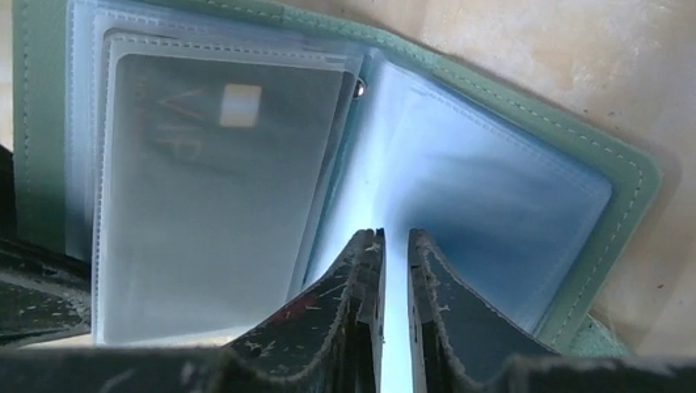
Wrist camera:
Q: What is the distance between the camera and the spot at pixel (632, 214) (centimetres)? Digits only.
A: 11.9
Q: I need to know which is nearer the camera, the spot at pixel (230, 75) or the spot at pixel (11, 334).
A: spot at pixel (230, 75)
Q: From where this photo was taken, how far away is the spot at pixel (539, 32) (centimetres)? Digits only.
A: 12.1
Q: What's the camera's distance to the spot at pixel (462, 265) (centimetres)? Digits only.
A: 14.7
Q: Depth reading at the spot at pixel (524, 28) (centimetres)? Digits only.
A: 12.3
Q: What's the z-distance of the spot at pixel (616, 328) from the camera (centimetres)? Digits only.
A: 13.0
